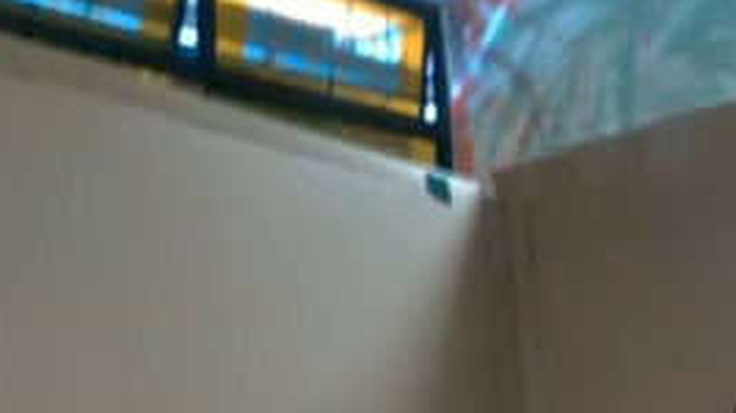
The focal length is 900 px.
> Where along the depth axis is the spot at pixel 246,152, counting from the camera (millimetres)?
Approx. 964 millimetres
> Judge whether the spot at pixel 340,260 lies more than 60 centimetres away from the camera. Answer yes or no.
Yes
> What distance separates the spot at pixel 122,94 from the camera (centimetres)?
Approx. 85.7 centimetres
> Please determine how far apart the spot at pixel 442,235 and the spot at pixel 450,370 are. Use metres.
Approx. 0.170 metres
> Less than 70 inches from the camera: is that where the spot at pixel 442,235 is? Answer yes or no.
Yes
